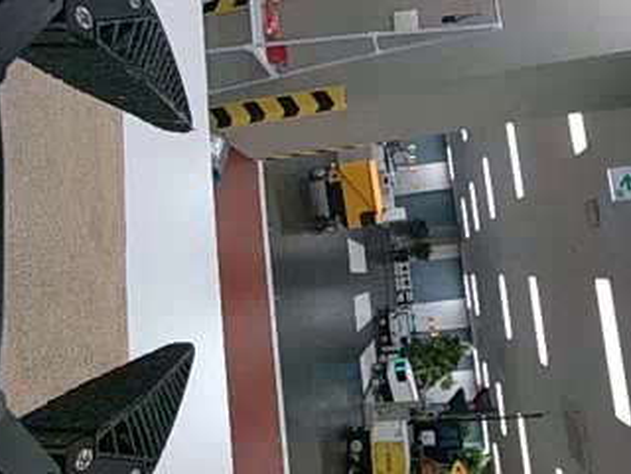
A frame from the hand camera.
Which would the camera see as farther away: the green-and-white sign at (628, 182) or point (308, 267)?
Point (308, 267)
